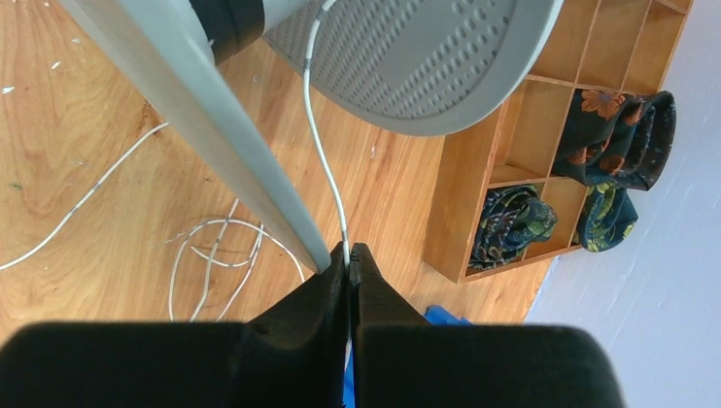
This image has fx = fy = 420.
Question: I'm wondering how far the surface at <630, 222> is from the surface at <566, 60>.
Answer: 0.231 m

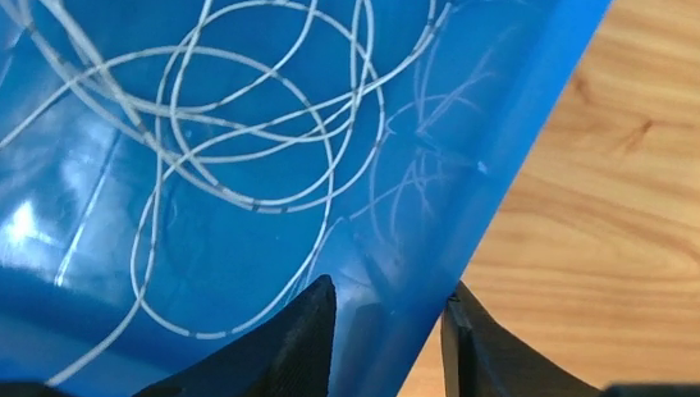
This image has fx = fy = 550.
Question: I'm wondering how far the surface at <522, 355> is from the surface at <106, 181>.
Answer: 0.179 m

